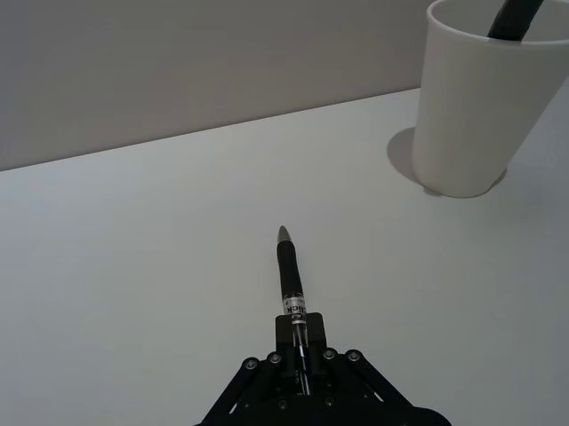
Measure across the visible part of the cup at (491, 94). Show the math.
True size ≈ 6.8 cm
Opposite edges: (421, 74), (544, 110)
Apparent size = √((544 - 421)² + (110 - 74)²) = 128 px
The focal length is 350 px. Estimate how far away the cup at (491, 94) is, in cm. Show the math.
Distance from the camera = focal length · true size / apparent size = 350 · 6.8 / 128 = 18.6 cm
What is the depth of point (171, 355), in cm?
17.6
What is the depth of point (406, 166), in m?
0.268
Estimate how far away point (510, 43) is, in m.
0.160
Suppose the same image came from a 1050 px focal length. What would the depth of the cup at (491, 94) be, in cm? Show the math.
Distance from the camera = focal length · true size / apparent size = 1050 · 6.8 / 128 = 55.8 cm
